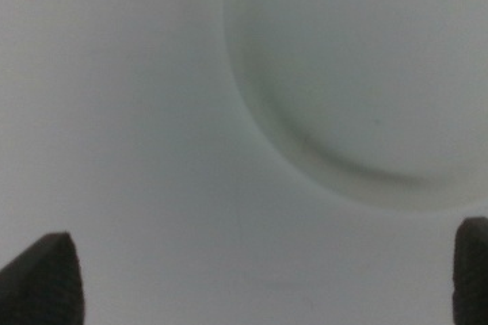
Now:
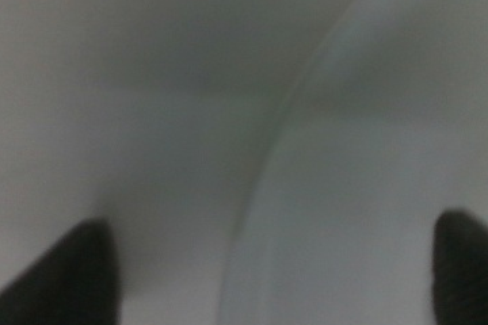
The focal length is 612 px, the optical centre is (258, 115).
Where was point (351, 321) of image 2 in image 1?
[279, 32]
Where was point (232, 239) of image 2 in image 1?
out of view
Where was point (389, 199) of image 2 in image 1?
out of view
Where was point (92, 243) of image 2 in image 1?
on the gripper
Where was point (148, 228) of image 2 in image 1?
out of view
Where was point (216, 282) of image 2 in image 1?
[220, 2]
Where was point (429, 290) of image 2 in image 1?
on the gripper
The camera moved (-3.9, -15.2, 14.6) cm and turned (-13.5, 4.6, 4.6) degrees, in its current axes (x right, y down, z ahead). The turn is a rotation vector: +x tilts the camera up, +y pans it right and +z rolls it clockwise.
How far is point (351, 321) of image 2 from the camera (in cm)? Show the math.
Match in image 1: (279, 32)
Lens distortion: small
With the camera's turn undone = (279, 32) rotated by (13.5, -4.6, -4.6) degrees = (216, -122)
Disparity in y = -122 - 321 = -443 px
Pixels from centre = -122 - 115 = -237 px
Depth = (focal length * move down - pixels from centre * move ahead) / disparity = (612 * (-15.2) - (-237) * 14.6) / (-443) = (-9302.4 - (-3460.2)) / (-443) = -5842.2 / (-443) = 13.2 cm
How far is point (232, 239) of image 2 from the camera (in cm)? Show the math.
Match in image 1: out of view, so can't triangulate
Depth ≈ 12.3 cm
